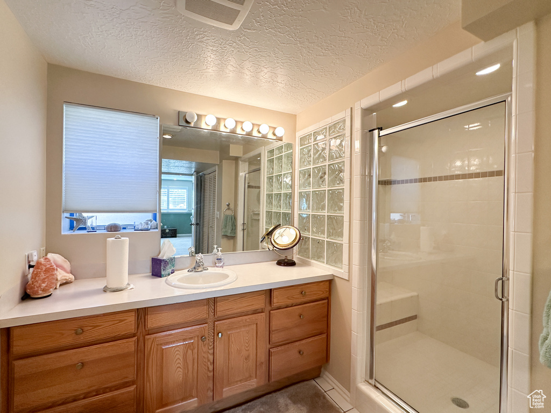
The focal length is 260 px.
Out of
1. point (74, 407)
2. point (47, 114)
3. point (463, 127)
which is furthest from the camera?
point (463, 127)

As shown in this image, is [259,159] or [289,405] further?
[259,159]

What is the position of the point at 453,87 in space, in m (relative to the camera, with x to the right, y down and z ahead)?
(1.17, -0.78, 1.69)

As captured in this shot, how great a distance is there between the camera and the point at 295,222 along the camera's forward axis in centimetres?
260

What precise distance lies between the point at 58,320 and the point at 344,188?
1.90 meters

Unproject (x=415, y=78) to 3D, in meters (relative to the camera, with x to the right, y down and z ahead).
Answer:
(0.80, -0.73, 1.46)

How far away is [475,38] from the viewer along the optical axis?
120 cm

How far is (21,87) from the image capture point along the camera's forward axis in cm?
140

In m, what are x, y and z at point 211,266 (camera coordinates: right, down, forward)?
(-0.55, 0.51, 2.20)

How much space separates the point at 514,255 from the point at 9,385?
234 centimetres

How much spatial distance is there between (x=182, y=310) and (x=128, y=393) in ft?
1.65

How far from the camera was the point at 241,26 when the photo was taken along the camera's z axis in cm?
133

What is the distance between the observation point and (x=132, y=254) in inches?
76.5

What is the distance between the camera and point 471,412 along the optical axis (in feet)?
5.57

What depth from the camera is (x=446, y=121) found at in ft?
7.57

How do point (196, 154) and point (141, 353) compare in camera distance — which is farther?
point (196, 154)

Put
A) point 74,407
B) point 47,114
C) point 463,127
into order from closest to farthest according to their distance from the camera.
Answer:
point 74,407 → point 47,114 → point 463,127

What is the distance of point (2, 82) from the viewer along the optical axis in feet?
3.96

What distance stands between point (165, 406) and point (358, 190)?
1.84 meters

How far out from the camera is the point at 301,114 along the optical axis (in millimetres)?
2562

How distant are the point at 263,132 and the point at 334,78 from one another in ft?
2.69

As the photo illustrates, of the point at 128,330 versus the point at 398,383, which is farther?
the point at 398,383

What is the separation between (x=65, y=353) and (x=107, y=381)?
27 cm
